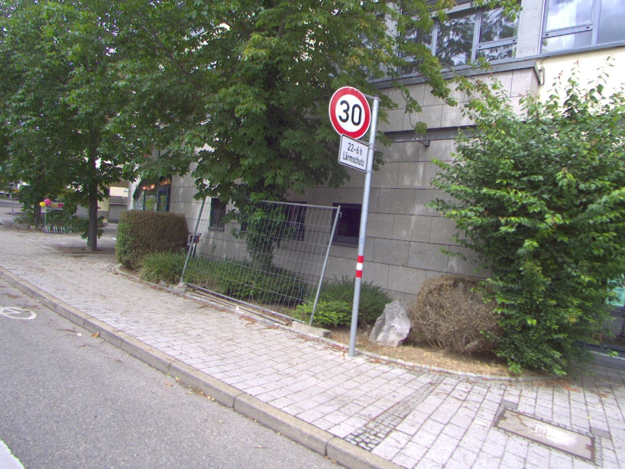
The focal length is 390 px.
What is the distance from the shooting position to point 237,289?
7.31 metres

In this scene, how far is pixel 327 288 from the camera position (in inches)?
297

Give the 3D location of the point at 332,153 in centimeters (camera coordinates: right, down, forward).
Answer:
(41, -157, 785)

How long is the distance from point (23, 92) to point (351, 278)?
9.17m

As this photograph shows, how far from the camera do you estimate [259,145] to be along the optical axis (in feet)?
22.5

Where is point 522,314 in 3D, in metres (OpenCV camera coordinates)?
(2.69, 0.99, 4.75)

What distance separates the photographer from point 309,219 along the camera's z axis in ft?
30.3

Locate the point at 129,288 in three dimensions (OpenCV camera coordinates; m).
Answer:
(-3.63, 1.04, 7.88)

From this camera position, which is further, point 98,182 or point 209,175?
point 98,182

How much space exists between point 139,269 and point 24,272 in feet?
7.06

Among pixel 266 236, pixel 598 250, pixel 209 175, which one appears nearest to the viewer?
pixel 598 250

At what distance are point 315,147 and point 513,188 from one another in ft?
10.8

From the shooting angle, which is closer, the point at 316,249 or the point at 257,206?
the point at 257,206

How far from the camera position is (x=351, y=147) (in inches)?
177

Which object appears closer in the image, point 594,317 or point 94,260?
point 594,317

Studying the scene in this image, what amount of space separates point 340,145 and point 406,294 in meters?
4.42

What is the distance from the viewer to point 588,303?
4.24 m

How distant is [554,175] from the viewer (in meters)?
4.30

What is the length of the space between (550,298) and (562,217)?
43.1 inches

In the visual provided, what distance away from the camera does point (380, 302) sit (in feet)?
21.9

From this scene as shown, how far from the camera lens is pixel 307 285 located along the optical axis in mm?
8521

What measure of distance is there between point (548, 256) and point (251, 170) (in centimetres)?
502

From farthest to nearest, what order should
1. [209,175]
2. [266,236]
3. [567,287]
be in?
[266,236]
[209,175]
[567,287]
